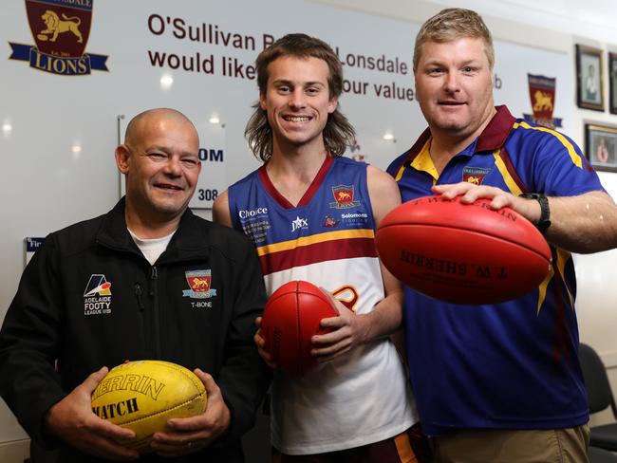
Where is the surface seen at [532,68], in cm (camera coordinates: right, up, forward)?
(149, 109, 397)

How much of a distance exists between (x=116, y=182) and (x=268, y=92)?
45.1 inches

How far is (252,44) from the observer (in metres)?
2.99

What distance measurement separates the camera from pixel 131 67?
269 centimetres

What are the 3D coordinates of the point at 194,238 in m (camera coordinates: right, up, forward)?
(-0.31, -0.02, 1.59)

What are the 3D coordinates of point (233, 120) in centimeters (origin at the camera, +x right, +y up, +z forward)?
(-37, 55, 294)

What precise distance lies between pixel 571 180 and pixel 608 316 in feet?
10.5

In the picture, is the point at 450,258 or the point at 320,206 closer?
the point at 450,258

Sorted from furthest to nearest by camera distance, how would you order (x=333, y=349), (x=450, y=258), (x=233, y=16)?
1. (x=233, y=16)
2. (x=333, y=349)
3. (x=450, y=258)

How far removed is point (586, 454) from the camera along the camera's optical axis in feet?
5.16

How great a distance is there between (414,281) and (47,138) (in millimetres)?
1893

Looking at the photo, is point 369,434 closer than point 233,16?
Yes

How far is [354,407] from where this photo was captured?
5.09 feet

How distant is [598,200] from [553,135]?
0.91 feet

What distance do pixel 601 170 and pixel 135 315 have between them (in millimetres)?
3747

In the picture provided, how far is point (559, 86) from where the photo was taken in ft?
13.4

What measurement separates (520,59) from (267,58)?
2.67m

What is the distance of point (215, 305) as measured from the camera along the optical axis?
1.55 metres

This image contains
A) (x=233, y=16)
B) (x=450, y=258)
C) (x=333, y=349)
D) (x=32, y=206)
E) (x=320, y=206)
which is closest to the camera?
(x=450, y=258)

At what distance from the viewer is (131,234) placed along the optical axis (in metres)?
1.59

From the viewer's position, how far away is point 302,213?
1.68 metres

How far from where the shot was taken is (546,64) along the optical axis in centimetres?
404
